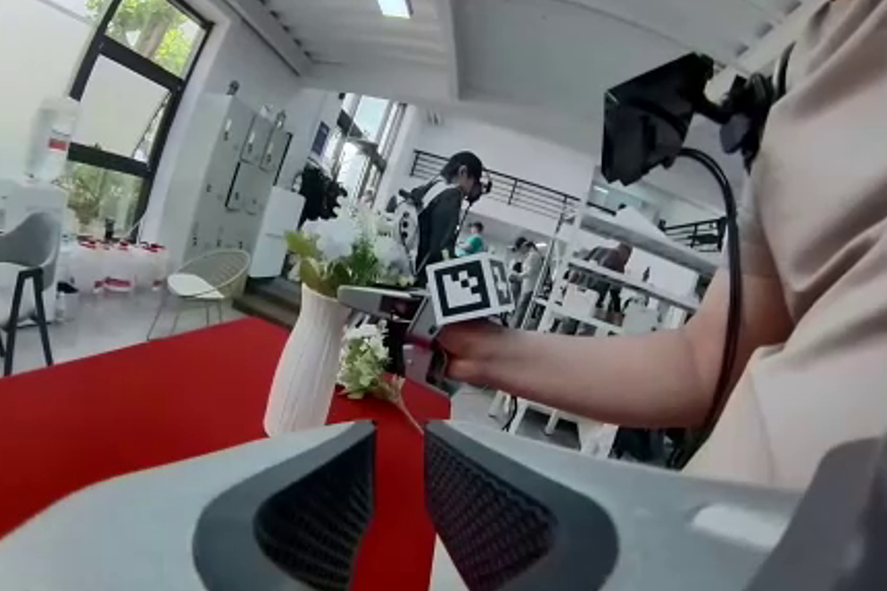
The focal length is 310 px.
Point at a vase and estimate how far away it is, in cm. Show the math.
Position in the image: (307, 364)
Edges: (280, 358), (336, 374)
Size in the image = √((336 − 280)² + (374 − 358)²) = 58 px
Actual size ≈ 8.0 cm
Distance from the camera = focal length × actual size / size in the image = 310 × 8.0 / 58 = 42.8 cm
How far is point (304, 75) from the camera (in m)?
3.376
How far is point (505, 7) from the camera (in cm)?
174.0
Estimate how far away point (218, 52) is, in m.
2.251
